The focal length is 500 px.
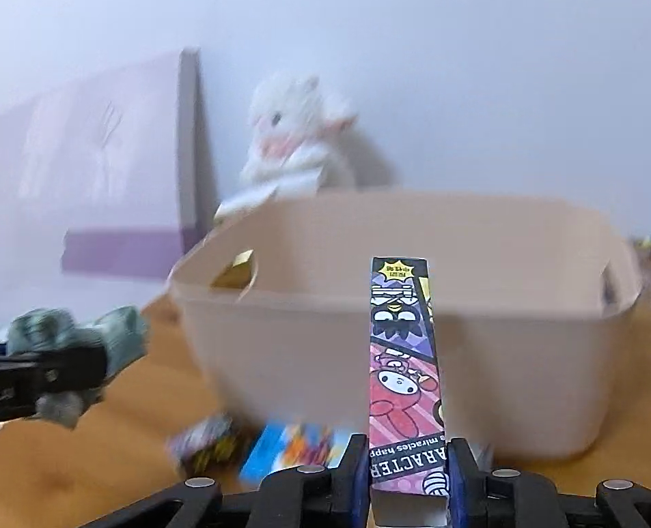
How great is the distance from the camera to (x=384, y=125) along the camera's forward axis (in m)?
0.698

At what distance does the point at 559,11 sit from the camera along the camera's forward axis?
0.533 m

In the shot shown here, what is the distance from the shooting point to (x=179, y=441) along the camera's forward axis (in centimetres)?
31.8

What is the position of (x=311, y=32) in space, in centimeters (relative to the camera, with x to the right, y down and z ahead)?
(-3.0, -33.5, 69.0)

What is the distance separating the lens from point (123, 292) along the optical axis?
0.911 m

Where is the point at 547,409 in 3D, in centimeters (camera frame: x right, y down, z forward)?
(12.1, 7.9, 25.4)

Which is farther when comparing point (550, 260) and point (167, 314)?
point (167, 314)

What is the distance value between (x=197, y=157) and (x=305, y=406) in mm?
653

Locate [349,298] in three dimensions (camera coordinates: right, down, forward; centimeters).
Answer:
(2.3, 3.3, 48.6)

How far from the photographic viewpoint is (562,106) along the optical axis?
1.897 feet

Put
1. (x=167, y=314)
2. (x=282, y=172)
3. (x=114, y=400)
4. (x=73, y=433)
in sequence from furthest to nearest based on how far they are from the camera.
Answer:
(x=282, y=172)
(x=167, y=314)
(x=114, y=400)
(x=73, y=433)

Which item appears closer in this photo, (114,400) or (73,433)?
(73,433)

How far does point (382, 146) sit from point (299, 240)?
29.5 cm

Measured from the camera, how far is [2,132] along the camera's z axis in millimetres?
1026

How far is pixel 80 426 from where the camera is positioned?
1.254ft

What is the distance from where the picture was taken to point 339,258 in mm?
473

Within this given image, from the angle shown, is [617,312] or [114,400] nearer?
[617,312]

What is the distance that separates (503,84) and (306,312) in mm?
483

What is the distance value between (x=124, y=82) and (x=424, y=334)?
83.5 cm

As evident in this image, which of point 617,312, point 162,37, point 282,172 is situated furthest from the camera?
point 162,37

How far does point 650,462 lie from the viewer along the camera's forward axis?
26.0cm

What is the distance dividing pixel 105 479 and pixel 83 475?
22 mm

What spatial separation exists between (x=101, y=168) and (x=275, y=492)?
35.76 inches
